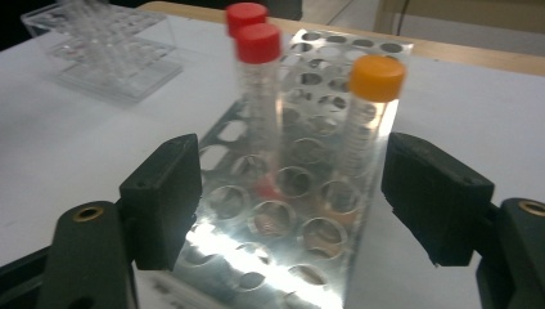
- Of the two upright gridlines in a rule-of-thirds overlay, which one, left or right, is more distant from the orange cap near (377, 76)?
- left
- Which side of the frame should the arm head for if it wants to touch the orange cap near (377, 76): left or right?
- right
